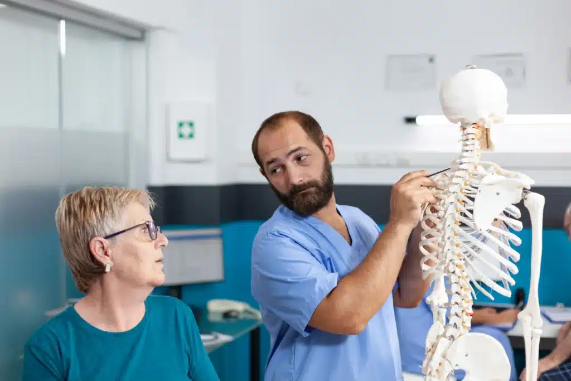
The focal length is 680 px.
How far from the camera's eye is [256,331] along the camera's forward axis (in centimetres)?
352

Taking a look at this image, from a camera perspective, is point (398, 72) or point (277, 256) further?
point (398, 72)

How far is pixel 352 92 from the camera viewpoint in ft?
12.8

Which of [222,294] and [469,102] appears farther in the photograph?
[222,294]

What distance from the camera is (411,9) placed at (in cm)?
380

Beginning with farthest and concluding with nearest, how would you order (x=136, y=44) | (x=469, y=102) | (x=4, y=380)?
(x=136, y=44), (x=4, y=380), (x=469, y=102)

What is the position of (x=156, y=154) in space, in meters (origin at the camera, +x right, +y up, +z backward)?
(-0.69, 0.19, -3.65)

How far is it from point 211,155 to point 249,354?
1.20 m

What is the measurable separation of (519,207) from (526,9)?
1.05 m

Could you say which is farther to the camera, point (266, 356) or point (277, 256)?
point (266, 356)

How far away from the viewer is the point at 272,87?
4.03 metres

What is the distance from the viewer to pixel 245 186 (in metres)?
4.06

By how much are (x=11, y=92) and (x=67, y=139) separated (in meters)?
0.41

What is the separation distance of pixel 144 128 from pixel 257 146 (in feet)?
7.13

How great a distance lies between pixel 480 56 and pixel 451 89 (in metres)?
2.43

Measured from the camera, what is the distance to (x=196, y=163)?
3.71 meters

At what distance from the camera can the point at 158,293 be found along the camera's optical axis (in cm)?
355

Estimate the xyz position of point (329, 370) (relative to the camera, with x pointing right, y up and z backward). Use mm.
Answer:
(94, -386, -1467)

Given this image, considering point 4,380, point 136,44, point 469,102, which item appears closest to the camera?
point 469,102

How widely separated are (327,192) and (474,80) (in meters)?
0.41

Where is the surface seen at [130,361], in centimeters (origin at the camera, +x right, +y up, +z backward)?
(-33, -36, -145)

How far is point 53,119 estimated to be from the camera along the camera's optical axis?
2.97 meters

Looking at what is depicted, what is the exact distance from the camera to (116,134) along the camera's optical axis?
350 cm
